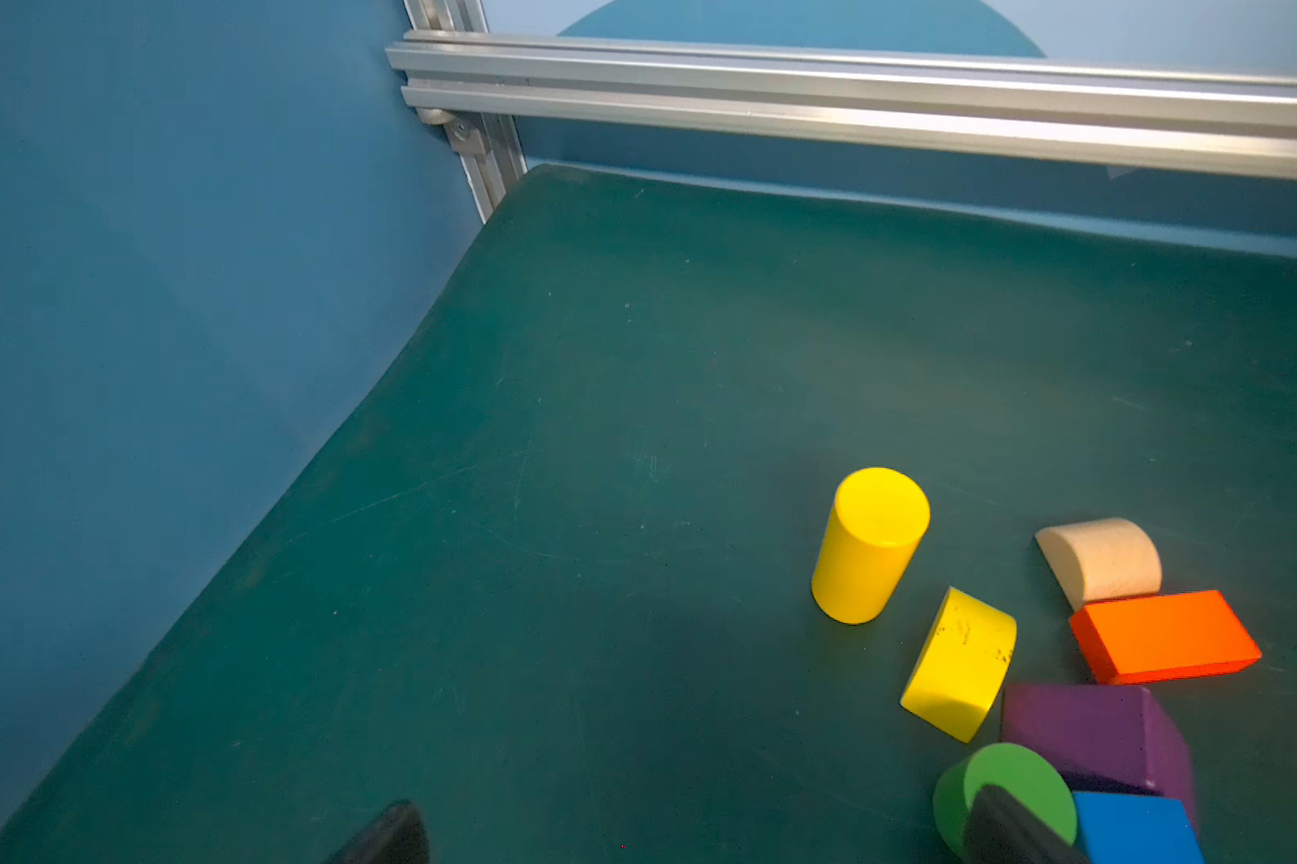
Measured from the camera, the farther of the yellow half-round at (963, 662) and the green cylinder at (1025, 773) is the yellow half-round.
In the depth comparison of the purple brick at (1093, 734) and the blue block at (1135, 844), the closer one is the blue block.
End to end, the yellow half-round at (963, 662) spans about 46 millimetres.
